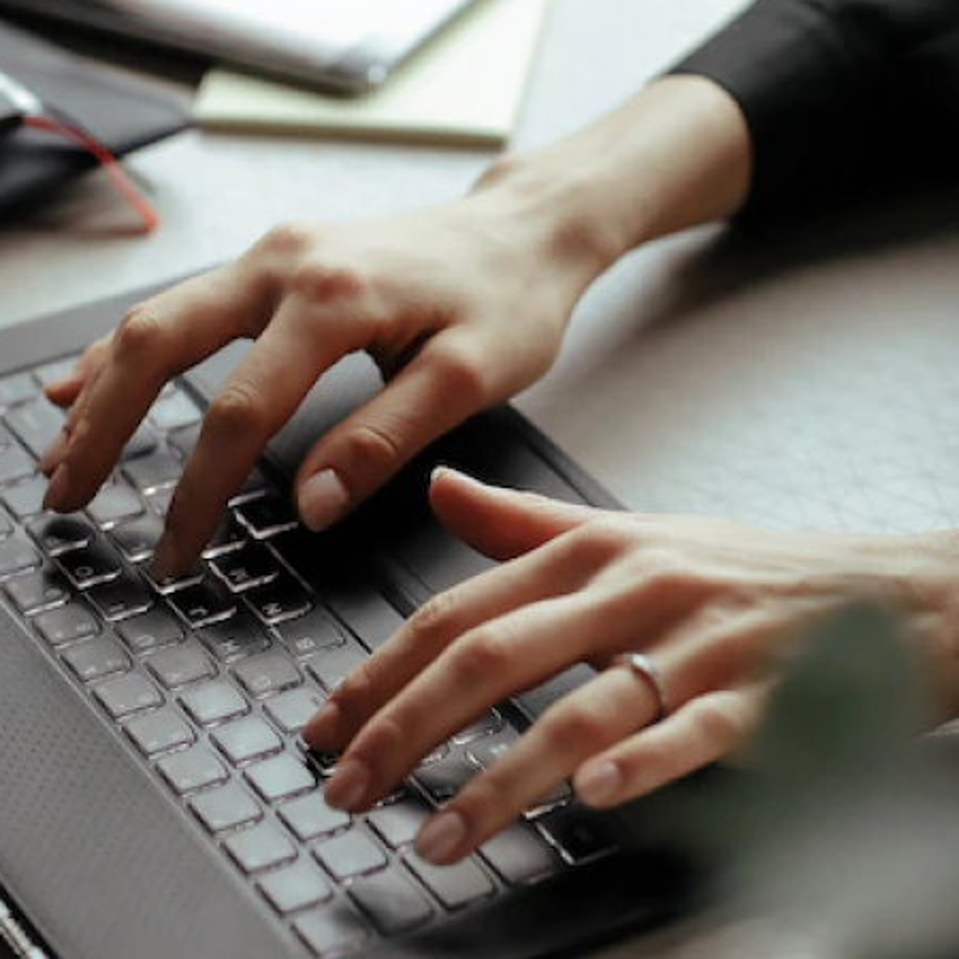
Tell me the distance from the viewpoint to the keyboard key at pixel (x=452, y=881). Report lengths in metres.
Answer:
Depth: 0.691 metres.
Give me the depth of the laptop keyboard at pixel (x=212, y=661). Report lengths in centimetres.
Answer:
76.5 centimetres or so.
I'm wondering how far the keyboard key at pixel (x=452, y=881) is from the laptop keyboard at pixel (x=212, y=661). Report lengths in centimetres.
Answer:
I get 11.4 centimetres.
